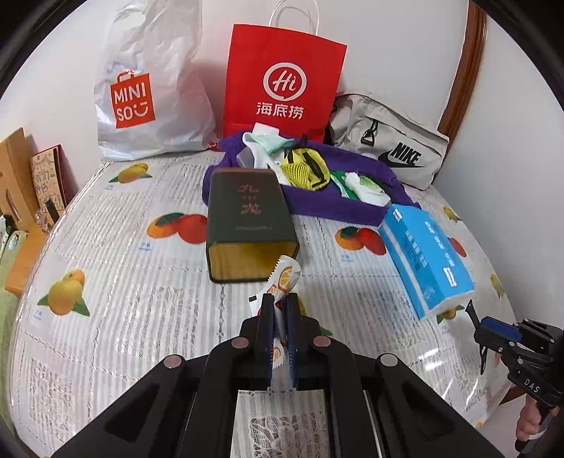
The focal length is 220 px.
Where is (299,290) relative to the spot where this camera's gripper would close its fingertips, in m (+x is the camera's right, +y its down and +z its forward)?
(0.023, 0.013, 0.093)

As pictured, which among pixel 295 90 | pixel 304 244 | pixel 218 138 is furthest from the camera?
pixel 218 138

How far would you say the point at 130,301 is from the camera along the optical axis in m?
0.174

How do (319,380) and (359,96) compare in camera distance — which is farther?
(359,96)

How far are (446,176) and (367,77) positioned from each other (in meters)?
0.460

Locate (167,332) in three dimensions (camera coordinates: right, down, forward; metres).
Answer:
(-0.099, 0.079, 0.164)

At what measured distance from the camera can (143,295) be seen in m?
0.182

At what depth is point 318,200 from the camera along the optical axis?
290mm

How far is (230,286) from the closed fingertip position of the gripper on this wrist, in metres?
0.095

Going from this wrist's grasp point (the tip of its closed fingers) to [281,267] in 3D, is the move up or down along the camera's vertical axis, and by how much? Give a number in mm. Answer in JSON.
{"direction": "up", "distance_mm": 22}

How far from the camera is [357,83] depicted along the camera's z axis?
440mm

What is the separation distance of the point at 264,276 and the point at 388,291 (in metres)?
0.156

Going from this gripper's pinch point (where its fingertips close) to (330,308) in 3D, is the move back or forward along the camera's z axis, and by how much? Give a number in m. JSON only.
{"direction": "forward", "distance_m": 0.083}

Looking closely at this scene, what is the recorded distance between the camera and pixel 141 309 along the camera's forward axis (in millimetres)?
172

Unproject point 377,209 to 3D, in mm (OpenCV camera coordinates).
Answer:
(148, -53, 299)

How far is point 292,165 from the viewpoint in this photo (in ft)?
0.951

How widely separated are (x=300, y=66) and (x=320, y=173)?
0.229 meters

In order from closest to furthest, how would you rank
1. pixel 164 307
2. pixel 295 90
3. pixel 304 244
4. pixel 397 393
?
pixel 397 393
pixel 164 307
pixel 304 244
pixel 295 90

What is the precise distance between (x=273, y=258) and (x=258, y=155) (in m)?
0.178

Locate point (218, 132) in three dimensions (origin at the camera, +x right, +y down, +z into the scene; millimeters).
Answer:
(-134, -253, 427)

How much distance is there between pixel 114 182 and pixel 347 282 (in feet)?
1.310

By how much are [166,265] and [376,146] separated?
1.543 feet

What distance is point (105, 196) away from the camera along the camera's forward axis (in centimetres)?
26.2

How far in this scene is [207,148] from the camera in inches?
15.49

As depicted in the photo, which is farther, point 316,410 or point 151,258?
point 151,258

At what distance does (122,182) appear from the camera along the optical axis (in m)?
0.289

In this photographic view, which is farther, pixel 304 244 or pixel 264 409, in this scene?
pixel 304 244
